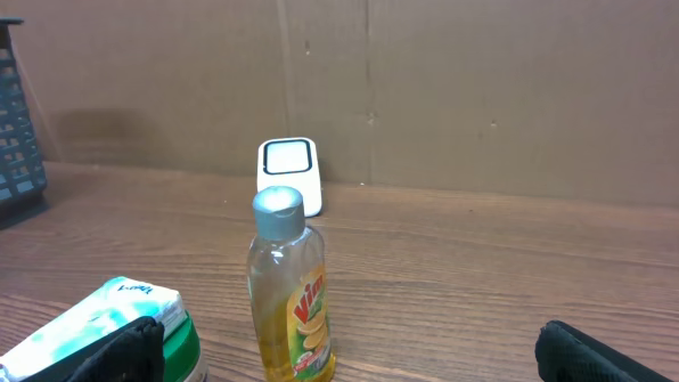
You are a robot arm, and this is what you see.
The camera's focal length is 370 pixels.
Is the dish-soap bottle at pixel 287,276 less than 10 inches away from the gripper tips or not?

Yes

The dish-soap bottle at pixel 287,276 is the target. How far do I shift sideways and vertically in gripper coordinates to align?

Left: 1.9 inches and down: 2.7 inches

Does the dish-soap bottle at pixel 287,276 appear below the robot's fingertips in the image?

No

